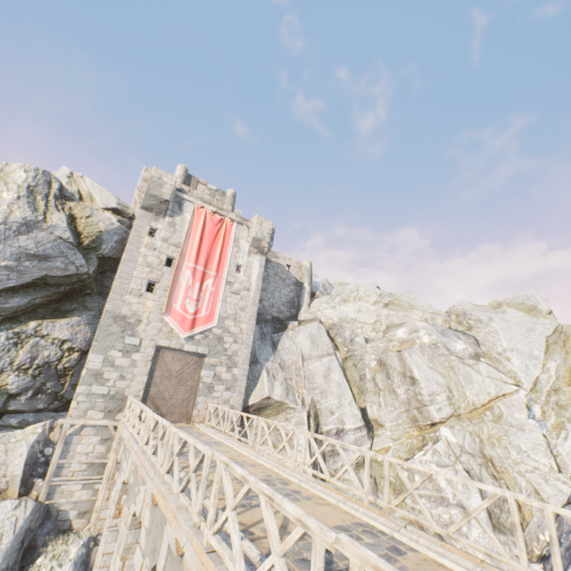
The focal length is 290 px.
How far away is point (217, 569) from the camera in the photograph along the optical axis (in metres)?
3.83

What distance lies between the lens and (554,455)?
14711mm

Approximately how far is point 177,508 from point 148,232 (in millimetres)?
15589

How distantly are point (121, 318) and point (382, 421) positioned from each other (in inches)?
693

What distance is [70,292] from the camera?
647 inches

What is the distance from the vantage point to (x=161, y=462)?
7211 millimetres

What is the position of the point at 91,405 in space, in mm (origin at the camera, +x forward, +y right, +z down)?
(14078, -9569, 5917)

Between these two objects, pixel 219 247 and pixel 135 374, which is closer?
pixel 135 374

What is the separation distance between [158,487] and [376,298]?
2356 cm

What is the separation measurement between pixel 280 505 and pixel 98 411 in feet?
48.7

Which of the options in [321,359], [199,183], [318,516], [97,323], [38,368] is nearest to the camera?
[318,516]

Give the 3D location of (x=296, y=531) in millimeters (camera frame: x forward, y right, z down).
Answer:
(2953, 115, 2542)

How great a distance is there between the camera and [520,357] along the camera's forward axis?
1875cm

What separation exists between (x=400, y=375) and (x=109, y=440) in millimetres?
18171

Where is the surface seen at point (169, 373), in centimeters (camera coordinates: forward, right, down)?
(1656, -670, 510)

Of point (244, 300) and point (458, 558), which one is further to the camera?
point (244, 300)

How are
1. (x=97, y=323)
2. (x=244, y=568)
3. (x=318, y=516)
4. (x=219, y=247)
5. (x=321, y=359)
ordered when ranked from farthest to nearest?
(x=321, y=359) > (x=219, y=247) > (x=97, y=323) > (x=318, y=516) > (x=244, y=568)

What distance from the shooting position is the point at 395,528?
5.86m

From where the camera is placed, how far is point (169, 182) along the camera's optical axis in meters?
18.5

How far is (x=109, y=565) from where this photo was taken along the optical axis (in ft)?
34.6

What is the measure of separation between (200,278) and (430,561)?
1652 cm

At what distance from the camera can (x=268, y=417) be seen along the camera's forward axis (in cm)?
1912

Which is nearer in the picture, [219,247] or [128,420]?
[128,420]
